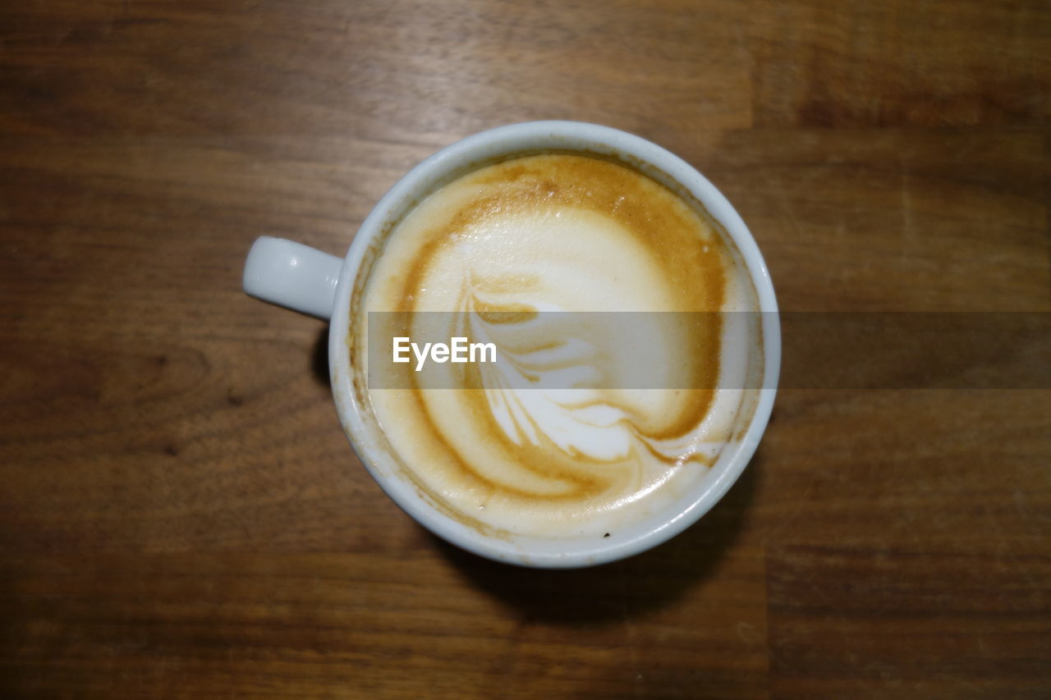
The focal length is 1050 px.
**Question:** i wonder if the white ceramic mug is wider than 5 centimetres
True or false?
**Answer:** True

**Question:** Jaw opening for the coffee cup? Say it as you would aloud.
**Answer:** Ten centimetres

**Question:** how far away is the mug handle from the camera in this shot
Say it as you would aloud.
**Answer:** Twenty-three centimetres

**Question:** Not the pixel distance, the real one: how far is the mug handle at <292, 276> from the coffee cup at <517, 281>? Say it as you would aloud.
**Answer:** Five centimetres

